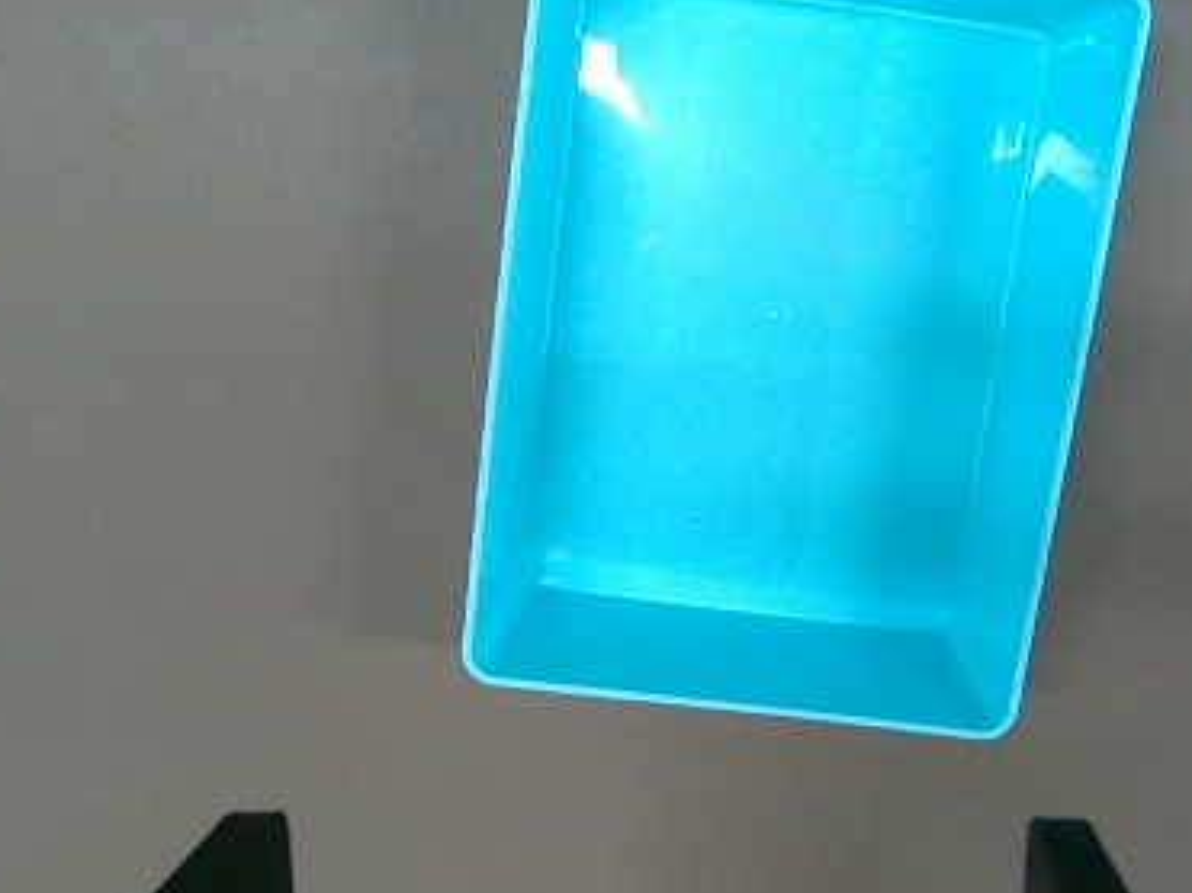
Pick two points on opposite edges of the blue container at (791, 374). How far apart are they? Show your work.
Physical span ≈ 24.7 cm
Opposite edges: (499, 286), (1084, 374)
Span in the image = √((1084 - 499)² + (374 - 286)²) = 592 px
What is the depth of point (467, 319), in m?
0.601
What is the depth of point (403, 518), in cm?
61.9
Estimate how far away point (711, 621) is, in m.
0.620
